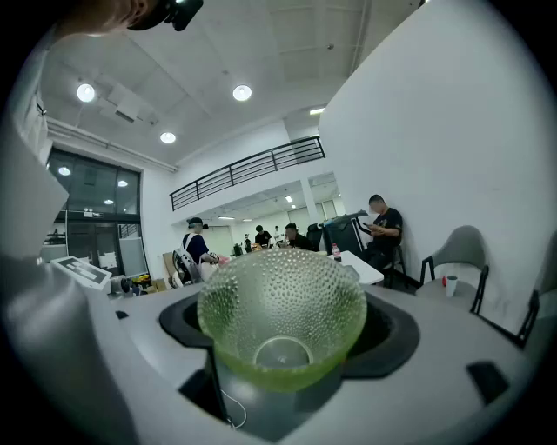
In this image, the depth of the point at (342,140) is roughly 2.28 m.
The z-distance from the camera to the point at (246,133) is 4.35 m.
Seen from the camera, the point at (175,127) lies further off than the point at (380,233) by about 2.07 m.
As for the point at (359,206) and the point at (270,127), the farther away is the point at (270,127).
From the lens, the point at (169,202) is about 4.63 m away.
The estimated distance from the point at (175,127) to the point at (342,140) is 5.60 m.
